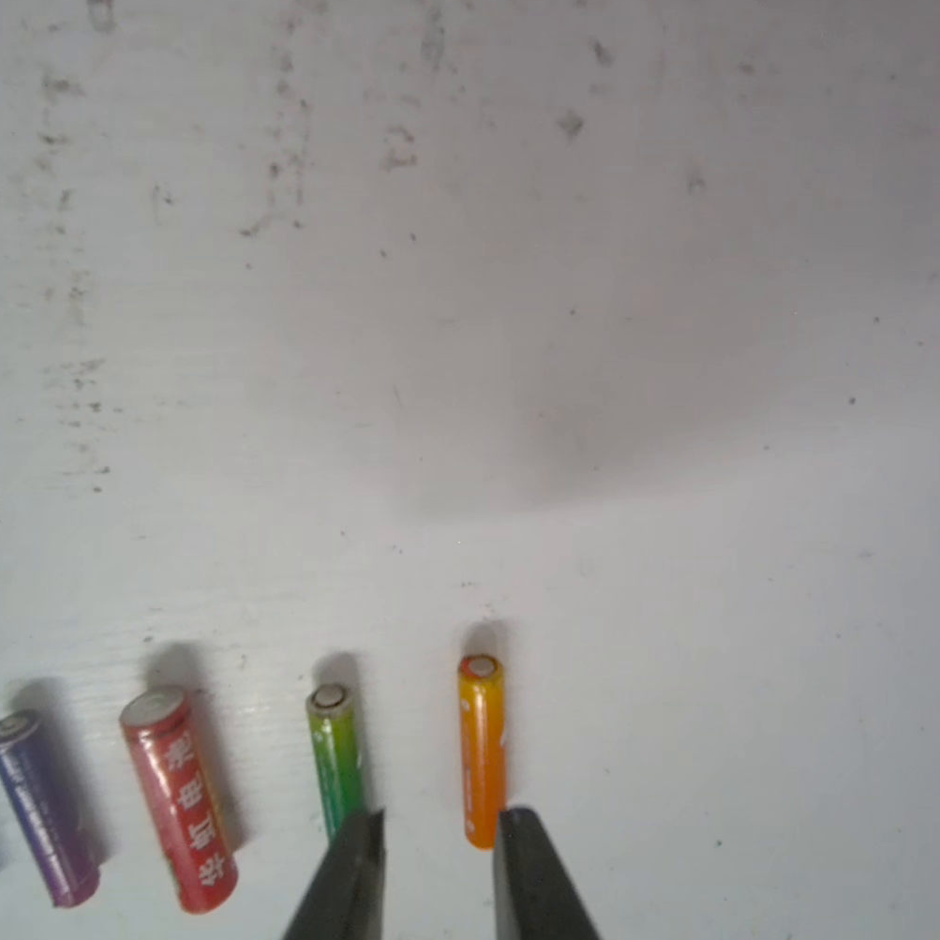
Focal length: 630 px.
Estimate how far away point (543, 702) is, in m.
0.146
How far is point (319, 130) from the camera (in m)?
0.108
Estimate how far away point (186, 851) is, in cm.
13.5
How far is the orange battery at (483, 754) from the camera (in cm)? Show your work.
Physical size ≈ 4.6 cm
Opposite edges: (480, 653), (487, 850)
Size in pixels = √((487 - 480)² + (850 - 653)²) = 197 px
Distance = focal length × physical size / size in pixels = 630 × 4.6 / 197 = 14.7 cm
